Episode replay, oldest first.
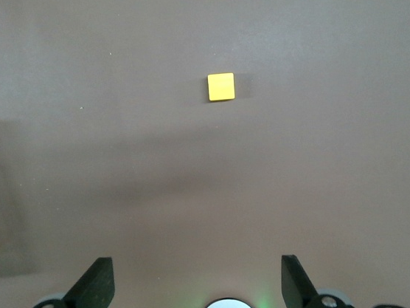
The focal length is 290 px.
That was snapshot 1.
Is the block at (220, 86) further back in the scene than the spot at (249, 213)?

no

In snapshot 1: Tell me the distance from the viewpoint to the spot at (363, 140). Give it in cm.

60.6cm

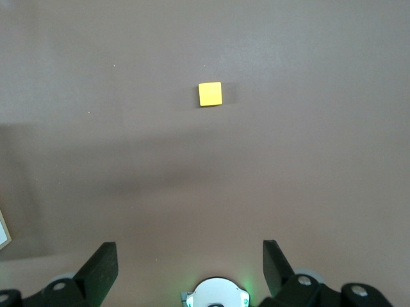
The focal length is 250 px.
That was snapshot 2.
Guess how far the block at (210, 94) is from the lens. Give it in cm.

56.9cm

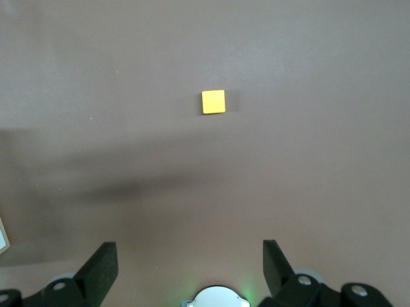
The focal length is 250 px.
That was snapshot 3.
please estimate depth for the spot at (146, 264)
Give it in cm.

71.5cm

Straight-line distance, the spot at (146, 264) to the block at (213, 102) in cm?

50.0cm

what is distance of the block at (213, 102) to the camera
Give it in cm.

56.8cm

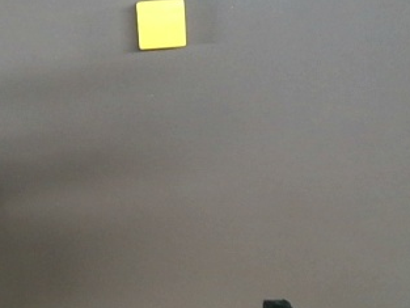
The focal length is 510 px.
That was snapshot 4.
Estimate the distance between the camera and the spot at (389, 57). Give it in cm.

60.2cm

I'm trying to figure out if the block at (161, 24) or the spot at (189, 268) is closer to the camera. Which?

the block at (161, 24)

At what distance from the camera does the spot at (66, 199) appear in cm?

62.4cm

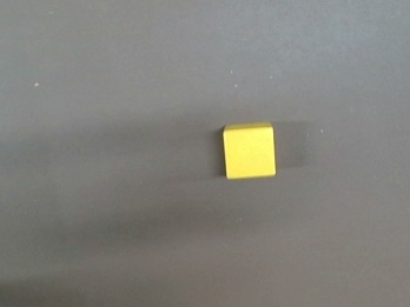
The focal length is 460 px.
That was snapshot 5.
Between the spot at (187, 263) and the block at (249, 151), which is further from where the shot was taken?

the spot at (187, 263)

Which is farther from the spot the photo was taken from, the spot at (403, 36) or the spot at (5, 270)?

the spot at (5, 270)

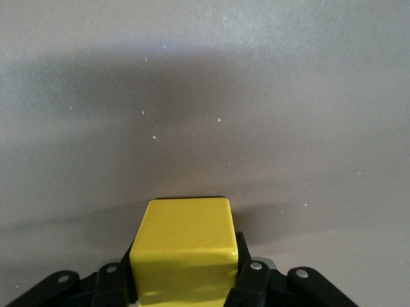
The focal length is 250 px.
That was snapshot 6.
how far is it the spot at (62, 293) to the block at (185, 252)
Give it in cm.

5.2cm

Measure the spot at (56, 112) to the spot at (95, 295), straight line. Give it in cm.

9.9cm

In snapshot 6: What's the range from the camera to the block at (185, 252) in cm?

11.5cm

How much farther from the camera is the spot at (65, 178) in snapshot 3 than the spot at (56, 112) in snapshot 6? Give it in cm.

52.3cm

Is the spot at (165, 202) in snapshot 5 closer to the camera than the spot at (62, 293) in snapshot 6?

no

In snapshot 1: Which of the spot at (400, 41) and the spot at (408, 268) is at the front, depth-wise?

the spot at (400, 41)

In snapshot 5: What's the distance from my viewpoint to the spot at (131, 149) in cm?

51.9cm

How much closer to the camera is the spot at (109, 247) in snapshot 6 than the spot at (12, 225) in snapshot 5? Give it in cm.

37.8cm

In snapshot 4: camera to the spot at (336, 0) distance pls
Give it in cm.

57.7cm

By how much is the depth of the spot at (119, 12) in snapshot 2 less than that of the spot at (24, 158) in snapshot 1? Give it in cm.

11.0cm

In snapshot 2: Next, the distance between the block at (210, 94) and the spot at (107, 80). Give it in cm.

25.8cm

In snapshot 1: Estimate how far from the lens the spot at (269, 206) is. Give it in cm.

65.9cm

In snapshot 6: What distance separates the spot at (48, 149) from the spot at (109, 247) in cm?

7.6cm

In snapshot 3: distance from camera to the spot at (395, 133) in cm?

60.4cm

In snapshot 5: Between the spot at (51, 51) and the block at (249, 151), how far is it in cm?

23.9cm

